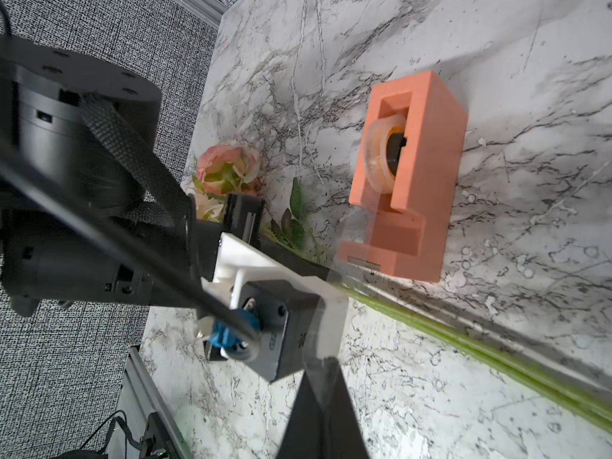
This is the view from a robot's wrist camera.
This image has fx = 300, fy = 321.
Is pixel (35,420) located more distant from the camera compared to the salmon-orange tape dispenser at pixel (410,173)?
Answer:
Yes
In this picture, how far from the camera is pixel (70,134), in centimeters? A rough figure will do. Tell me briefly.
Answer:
14 centimetres, roughly.
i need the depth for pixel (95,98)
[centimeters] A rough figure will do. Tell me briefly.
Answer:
About 13 centimetres.
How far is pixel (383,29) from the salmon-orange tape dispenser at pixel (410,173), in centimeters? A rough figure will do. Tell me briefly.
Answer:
Estimated: 20 centimetres.
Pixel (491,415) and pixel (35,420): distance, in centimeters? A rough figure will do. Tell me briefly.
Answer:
About 79 centimetres apart.
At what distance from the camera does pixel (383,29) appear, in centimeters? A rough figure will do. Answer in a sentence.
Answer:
It's about 28 centimetres away.
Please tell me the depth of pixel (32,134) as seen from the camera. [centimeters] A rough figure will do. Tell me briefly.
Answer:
Looks like 14 centimetres.
